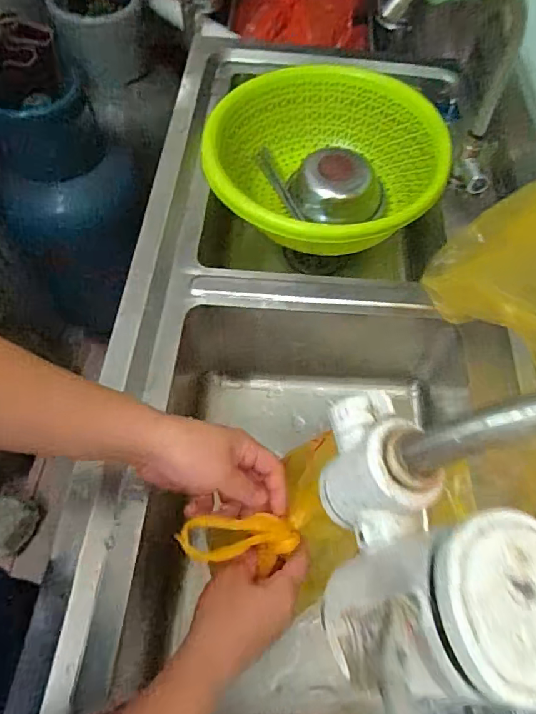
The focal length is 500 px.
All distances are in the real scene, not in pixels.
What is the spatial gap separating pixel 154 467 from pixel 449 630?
0.283m

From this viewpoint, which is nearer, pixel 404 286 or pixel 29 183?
pixel 404 286

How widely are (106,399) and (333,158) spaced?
53.9 cm

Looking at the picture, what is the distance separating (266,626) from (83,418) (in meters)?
0.206

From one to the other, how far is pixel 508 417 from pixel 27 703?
0.414 metres

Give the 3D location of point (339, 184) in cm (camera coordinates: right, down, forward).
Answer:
(11.0, -26.0, 72.6)

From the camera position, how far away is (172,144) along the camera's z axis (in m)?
0.697

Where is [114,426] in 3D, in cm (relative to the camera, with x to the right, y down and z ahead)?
(-11.3, 5.1, 39.5)

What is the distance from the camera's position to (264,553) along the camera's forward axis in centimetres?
43.6

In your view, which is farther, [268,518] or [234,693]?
[234,693]

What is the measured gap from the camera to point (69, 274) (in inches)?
47.51

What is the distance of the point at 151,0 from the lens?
1147mm

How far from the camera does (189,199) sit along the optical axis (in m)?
0.664

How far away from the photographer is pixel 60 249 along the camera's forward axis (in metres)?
1.178

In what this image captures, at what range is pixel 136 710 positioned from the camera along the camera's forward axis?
338mm

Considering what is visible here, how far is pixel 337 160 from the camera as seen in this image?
0.744 m

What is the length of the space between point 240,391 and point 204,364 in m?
0.064

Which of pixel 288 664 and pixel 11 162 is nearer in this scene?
pixel 288 664

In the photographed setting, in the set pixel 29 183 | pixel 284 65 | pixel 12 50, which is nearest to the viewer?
pixel 284 65

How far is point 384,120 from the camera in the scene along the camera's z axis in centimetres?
79.9

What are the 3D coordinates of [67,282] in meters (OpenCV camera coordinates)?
(-0.459, -0.177, 1.212)

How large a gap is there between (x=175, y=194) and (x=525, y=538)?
0.598 meters

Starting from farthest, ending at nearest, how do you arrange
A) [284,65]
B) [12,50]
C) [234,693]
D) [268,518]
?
1. [12,50]
2. [284,65]
3. [234,693]
4. [268,518]
